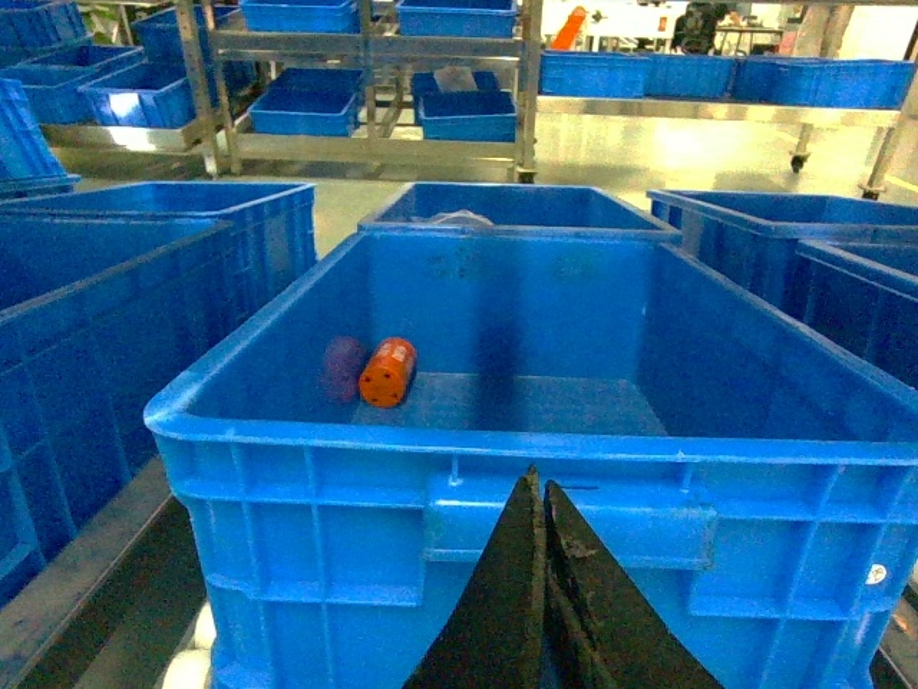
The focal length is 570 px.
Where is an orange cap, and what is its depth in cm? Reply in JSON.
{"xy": [387, 373], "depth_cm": 53.9}
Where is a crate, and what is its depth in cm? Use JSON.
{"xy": [743, 233], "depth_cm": 68.4}
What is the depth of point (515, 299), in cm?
60.9
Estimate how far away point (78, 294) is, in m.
0.366
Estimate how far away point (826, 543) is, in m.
0.227
